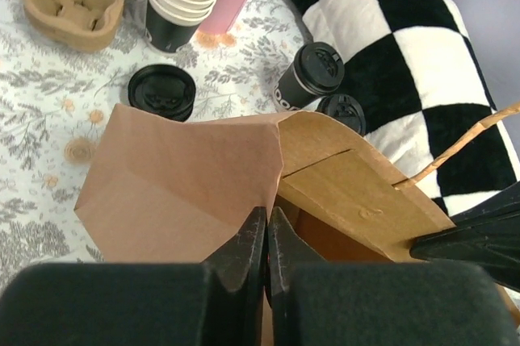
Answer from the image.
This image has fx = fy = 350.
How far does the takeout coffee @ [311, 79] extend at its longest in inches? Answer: 5.0
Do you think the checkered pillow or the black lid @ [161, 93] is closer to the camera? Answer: black lid
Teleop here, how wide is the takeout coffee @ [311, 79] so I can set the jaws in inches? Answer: 2.9
